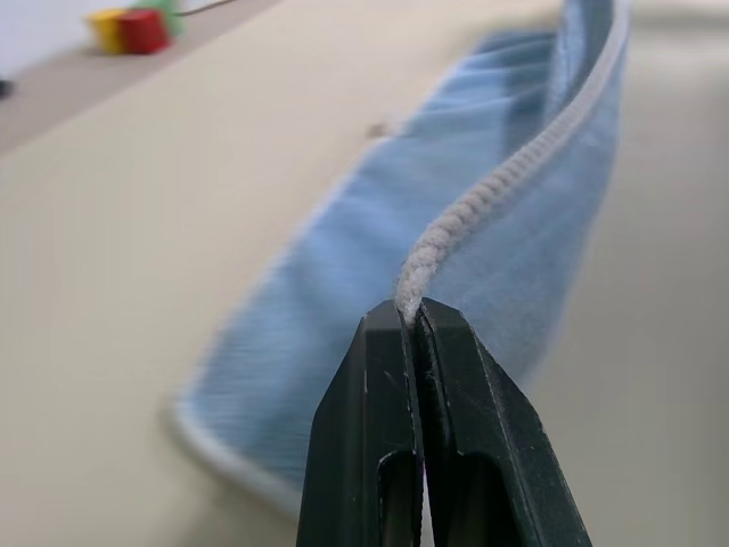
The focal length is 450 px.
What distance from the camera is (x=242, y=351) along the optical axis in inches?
7.27

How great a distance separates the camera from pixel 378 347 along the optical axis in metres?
0.073

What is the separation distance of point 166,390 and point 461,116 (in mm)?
247

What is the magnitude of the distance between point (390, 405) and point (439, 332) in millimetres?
18

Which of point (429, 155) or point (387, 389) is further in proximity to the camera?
point (429, 155)

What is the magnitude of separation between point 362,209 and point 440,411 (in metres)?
0.187

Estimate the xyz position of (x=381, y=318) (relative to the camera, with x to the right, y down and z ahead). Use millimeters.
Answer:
(3, 8, 82)

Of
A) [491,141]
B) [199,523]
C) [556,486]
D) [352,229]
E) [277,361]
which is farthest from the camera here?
[491,141]

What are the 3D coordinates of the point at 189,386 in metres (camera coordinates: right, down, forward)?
(-0.069, 0.044, 0.176)

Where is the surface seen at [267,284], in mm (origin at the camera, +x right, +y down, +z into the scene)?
(-46, 4, 213)

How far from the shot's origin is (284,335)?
7.36 inches

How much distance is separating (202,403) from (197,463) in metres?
0.023

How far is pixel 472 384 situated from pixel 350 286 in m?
0.135

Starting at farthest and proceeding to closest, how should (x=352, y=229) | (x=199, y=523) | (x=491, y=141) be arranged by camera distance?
(x=491, y=141), (x=352, y=229), (x=199, y=523)

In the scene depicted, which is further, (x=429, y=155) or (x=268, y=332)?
(x=429, y=155)

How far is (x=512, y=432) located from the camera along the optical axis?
2.43 inches

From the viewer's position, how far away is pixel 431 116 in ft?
1.009

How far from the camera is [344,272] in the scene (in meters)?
0.206

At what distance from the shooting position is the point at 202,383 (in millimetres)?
177

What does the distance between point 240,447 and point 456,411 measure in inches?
4.61

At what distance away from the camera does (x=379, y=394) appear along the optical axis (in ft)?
0.211

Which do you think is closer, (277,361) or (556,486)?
(556,486)

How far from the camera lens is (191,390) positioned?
17.5 centimetres
